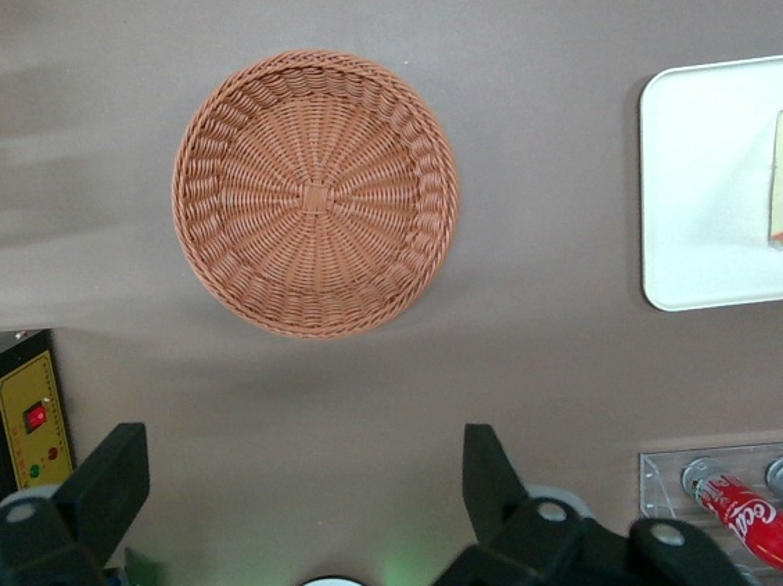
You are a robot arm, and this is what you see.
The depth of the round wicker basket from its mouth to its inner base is 5 cm.
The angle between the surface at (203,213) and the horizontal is 55°.
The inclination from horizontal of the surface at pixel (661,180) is 0°.
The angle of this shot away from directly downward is 15°.
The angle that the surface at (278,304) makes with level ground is 52°.
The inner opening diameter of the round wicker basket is 28 cm.
